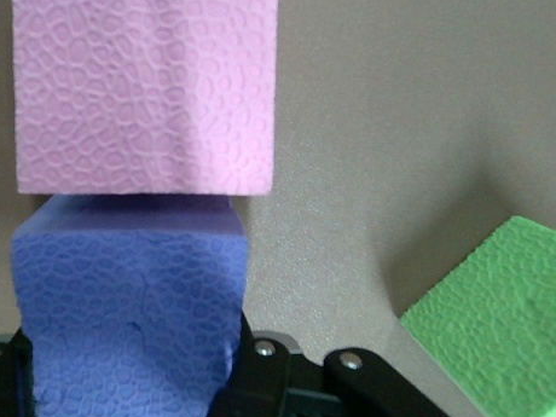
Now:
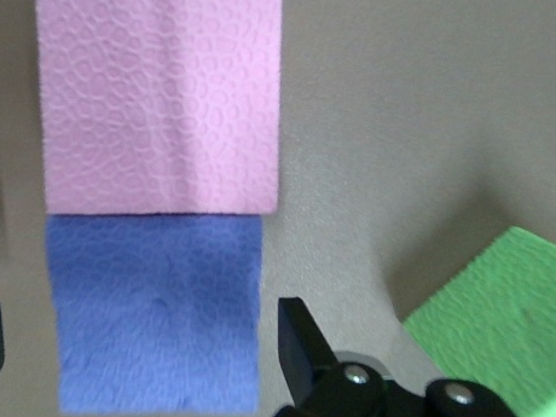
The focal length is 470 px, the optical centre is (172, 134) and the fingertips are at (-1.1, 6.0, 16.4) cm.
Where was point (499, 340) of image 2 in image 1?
[504, 332]
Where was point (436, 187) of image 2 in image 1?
[435, 174]
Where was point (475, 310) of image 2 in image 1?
[477, 302]
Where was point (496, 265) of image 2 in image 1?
[497, 255]
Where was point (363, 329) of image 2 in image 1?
[358, 324]
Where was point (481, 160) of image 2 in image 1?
[481, 145]
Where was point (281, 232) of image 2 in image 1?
[272, 221]
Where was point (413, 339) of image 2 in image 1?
[411, 333]
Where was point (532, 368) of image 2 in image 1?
[541, 361]
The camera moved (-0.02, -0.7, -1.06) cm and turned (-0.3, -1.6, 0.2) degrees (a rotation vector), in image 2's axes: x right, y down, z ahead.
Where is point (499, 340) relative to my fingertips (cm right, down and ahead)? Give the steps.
Same point in image 1: (504, 332)
Lens distortion: small
With the camera's turn undone = (504, 332) rotated by (0.3, 1.6, -0.2) degrees = (524, 332)
Shift in x = 524 - 499 = 25 px
Pixels from centre = 524 - 172 = 352 px
Depth = (focal length · move right - pixels from centre · move ahead) / shift = (470 · (-0.02) - 352 · (-1.06)) / 25 = (-9.4 - (-373.12)) / 25 = 363.72 / 25 = 14.5 cm
Right of the camera ≈ 10.2 cm
Down from the camera ≈ 6.5 cm
From the fingertips = (right, down, depth) - fingertips = (10.2, 6.5, 14.5) - (-1.1, 6.0, 16.4) = (11.3, 0.5, -1.9) cm
Would closing now pinch that exact spot? no
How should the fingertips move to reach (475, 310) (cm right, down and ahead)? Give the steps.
Same point in image 1: (477, 302)
Lens distortion: small
With the camera's turn undone = (477, 302) rotated by (0.3, 1.6, -0.2) degrees = (496, 301)
Shift in x = 496 - 475 = 21 px
Pixels from centre = 496 - 172 = 324 px
Depth = (focal length · move right - pixels from centre · move ahead) / shift = (470 · (-0.02) - 324 · (-1.06)) / 21 = (-9.4 - (-343.44)) / 21 = 334.04 / 21 = 15.9 cm
Right of the camera ≈ 10.4 cm
Down from the camera ≈ 6.0 cm
From the fingertips = (right, down, depth) - fingertips = (10.4, 6.0, 15.9) - (-1.1, 6.0, 16.4) = (11.5, 0.0, -0.5) cm
Would closing now pinch that exact spot? no
